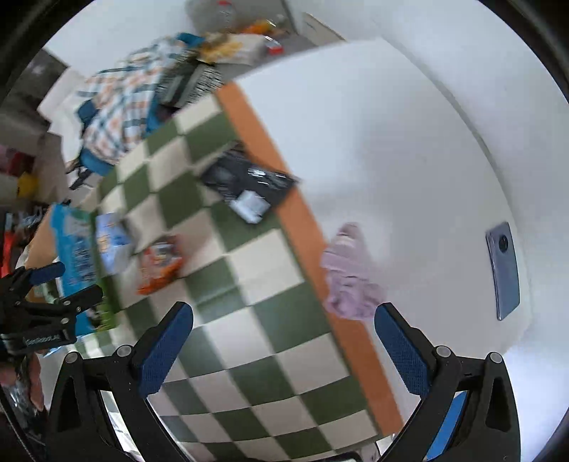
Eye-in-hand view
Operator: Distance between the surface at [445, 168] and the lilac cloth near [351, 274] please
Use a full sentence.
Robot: The surface at [445, 168] and the lilac cloth near [351, 274] are 0.237 meters apart.
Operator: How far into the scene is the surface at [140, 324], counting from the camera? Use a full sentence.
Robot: The surface at [140, 324] lies at roughly 0.302 meters from the camera.
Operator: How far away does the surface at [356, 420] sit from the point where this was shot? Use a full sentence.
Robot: The camera is separated from the surface at [356, 420] by 0.245 meters.
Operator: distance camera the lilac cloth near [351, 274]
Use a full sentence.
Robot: The distance between the camera and the lilac cloth near [351, 274] comes out to 0.228 meters.
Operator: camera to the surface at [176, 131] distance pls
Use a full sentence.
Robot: The surface at [176, 131] is at a depth of 0.320 meters.
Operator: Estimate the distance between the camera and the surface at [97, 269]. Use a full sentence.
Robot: In this image, the depth of the surface at [97, 269] is roughly 0.314 meters.
